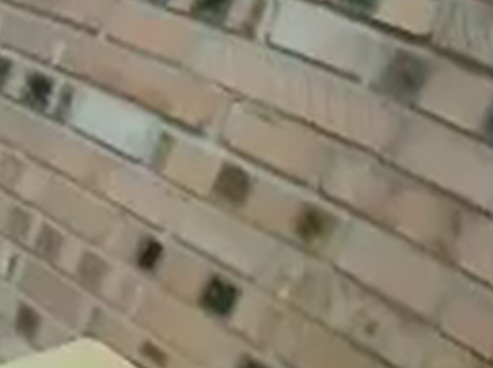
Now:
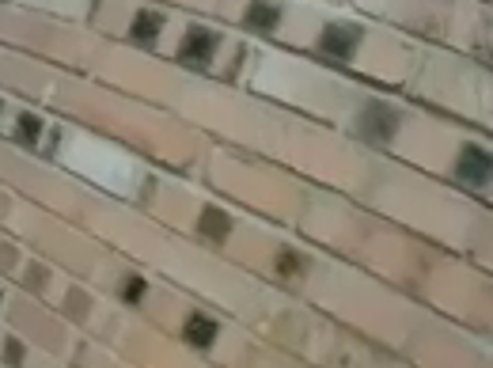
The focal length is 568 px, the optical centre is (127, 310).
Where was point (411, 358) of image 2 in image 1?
[440, 324]
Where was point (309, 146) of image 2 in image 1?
[331, 101]
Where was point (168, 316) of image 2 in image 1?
[185, 282]
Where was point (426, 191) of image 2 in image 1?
[456, 147]
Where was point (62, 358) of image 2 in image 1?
[77, 326]
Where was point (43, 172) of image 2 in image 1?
[55, 134]
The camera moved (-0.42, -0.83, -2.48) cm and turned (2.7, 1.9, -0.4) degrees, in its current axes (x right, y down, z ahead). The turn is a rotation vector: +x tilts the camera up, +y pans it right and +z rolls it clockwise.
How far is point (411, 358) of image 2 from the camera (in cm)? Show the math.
Match in image 1: (440, 324)
Lens distortion: too large to triangulate
Depth ≈ 56.6 cm
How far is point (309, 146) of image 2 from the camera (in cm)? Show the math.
Match in image 1: (331, 101)
Lens distortion: too large to triangulate
Depth ≈ 58.7 cm
